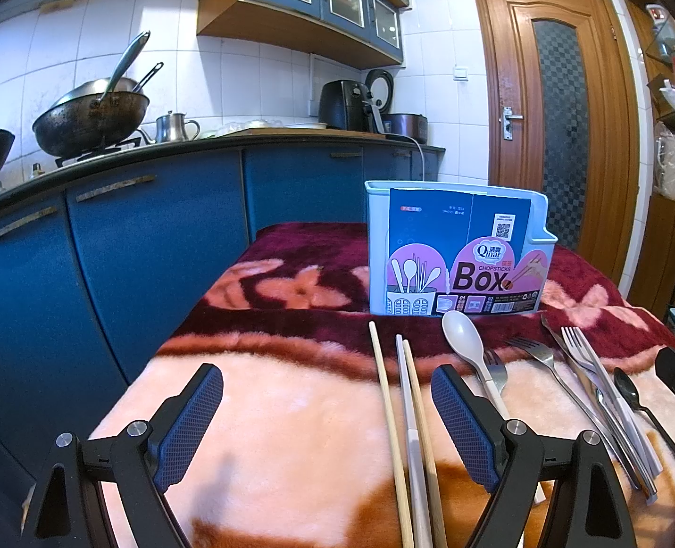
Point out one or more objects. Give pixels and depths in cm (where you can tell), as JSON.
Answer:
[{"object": "plush blanket", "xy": [289, 403], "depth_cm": 16.4}, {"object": "white spoon", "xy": [468, 347], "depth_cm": 19.4}, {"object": "black spoon", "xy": [633, 394]}]

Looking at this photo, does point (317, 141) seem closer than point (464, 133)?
Yes

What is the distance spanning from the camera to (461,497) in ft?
0.324

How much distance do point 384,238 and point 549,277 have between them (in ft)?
0.880

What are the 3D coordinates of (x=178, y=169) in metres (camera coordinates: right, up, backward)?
(-0.299, 0.201, -0.467)

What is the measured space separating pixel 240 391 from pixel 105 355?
0.459m

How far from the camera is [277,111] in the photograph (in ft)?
3.848

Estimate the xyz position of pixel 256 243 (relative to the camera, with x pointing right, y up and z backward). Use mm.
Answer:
(-130, 51, -458)

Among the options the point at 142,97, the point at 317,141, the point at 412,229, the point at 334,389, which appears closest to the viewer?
the point at 334,389

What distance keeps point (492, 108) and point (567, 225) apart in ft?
2.326

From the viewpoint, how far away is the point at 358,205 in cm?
96.9

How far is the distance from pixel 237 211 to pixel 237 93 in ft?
2.483

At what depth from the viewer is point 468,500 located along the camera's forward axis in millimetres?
96

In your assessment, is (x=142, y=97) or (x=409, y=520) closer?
(x=409, y=520)

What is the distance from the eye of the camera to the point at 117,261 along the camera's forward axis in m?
0.414

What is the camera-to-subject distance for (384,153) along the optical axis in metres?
1.020

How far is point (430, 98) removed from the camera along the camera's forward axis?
4.495ft

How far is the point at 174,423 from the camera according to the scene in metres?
0.067
